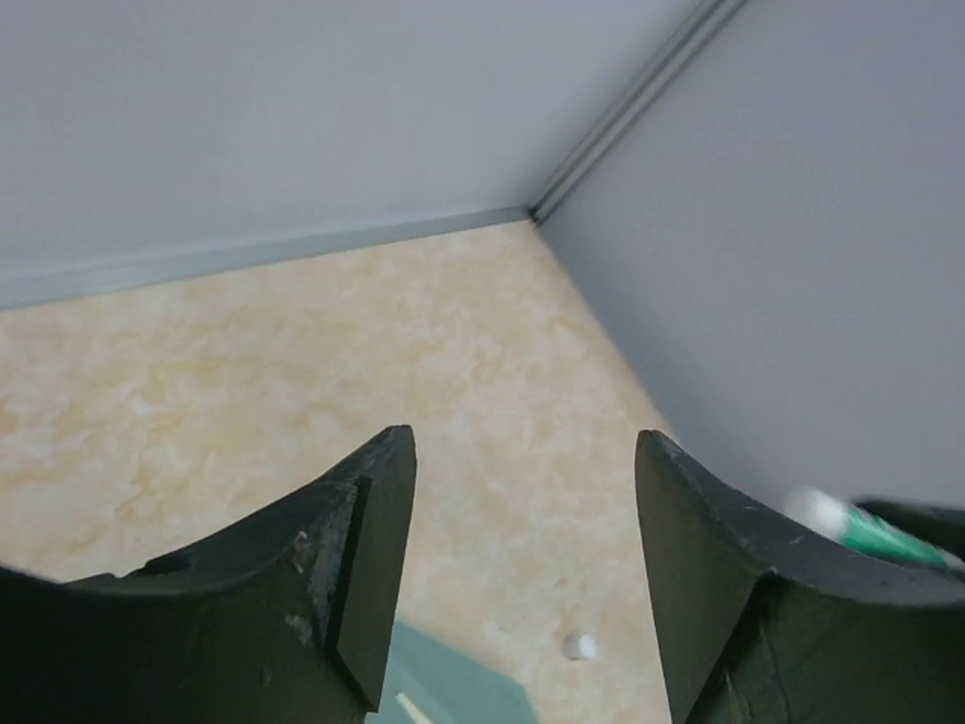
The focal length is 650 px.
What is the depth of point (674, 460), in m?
0.120
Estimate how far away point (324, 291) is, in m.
0.643
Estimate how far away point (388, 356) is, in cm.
64.8
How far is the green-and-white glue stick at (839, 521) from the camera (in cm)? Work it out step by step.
True size ≈ 6.3 cm
Endpoints: (787, 497), (926, 562)
Size in pixels = √((926 - 787)² + (562 - 497)²) = 153 px
Depth = focal length × true size / size in pixels = 650 × 6.3 / 153 = 26.8 cm
